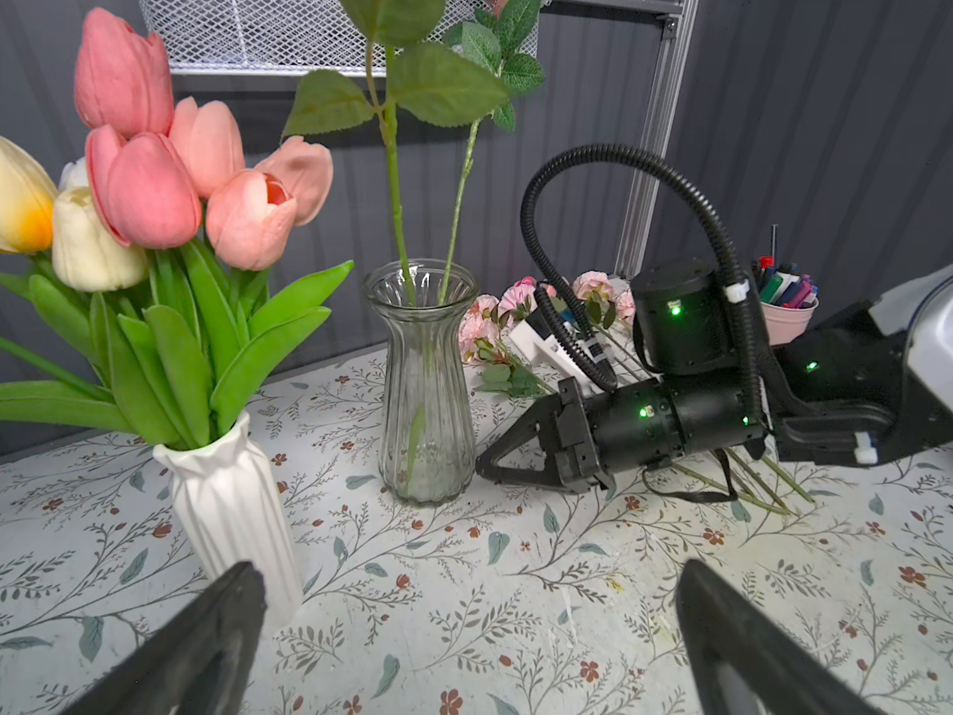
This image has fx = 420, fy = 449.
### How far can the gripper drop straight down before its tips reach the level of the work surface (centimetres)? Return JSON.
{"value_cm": 26.5}

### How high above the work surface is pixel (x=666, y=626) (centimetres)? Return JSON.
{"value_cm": 0.0}

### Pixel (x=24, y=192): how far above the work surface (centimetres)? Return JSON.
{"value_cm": 31.3}

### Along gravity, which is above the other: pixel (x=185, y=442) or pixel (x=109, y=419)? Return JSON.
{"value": "pixel (x=109, y=419)"}

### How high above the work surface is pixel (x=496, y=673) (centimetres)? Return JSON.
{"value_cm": 0.0}

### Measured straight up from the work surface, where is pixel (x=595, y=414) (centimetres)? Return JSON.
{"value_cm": 16.0}

